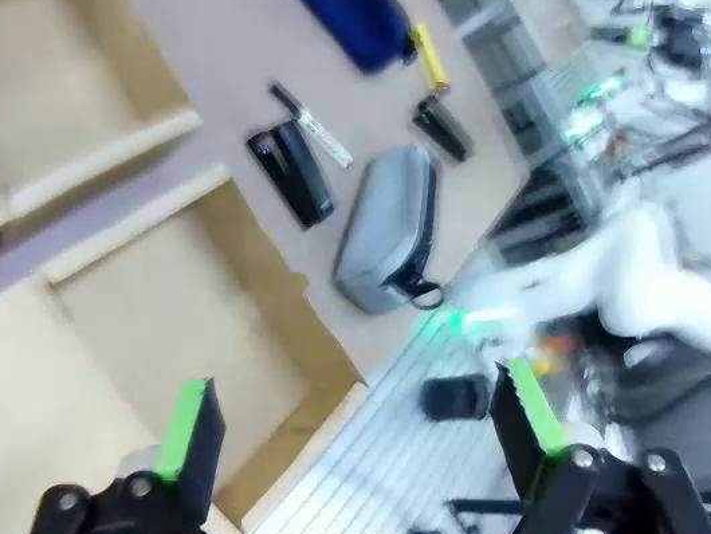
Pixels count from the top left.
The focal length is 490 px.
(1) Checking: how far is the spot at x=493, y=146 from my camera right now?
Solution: ~92.1 centimeters
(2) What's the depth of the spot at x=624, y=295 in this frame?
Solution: ~72.0 centimeters
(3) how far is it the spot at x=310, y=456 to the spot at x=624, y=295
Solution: ~59.8 centimeters
